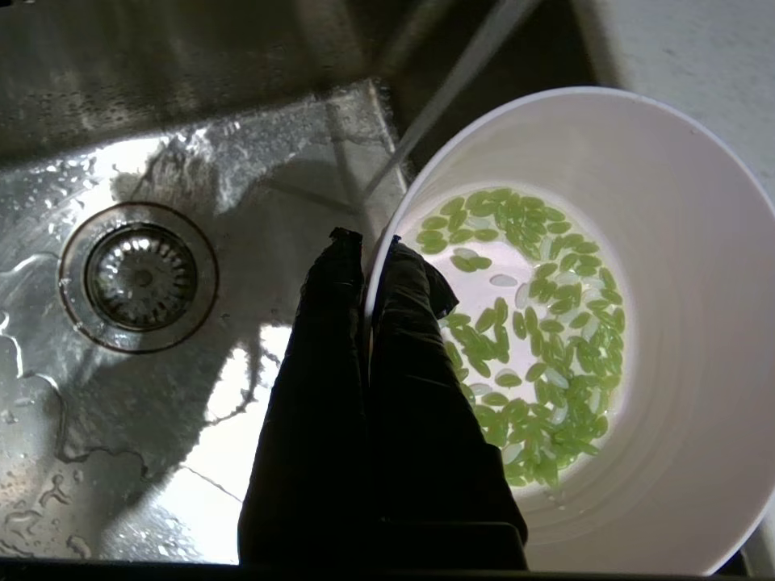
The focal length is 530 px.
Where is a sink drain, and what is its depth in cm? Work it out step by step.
Location: (136, 265)
Edges: (60, 277), (217, 277)
Size in pixels = 217 − 60 = 157 px
Actual size ≈ 11.7 cm
Depth = focal length × actual size / size in pixels = 530 × 11.7 / 157 = 39.5 cm
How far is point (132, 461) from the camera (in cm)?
39.8
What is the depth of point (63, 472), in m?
0.387
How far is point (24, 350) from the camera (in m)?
0.384
